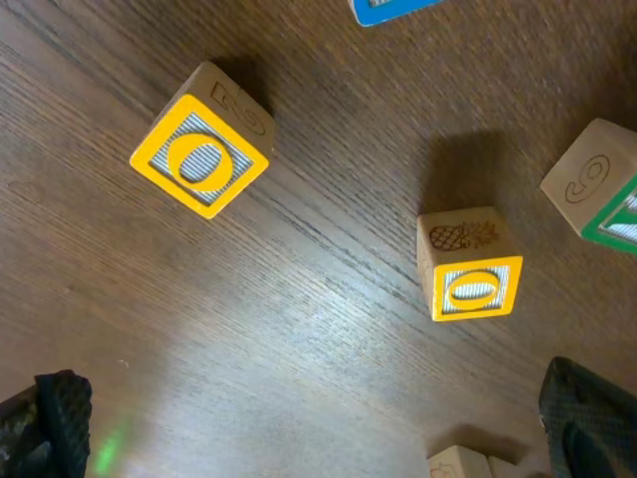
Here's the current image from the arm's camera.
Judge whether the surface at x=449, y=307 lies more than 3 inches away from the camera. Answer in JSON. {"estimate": true}
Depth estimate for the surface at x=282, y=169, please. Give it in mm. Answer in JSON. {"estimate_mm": 160}
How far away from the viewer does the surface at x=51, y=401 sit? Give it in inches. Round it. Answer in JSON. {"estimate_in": 3}
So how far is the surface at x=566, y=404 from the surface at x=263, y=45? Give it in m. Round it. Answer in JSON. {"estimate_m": 0.12}
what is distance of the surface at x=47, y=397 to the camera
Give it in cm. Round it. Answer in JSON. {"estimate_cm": 7}
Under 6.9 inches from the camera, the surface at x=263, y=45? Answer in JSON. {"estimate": true}
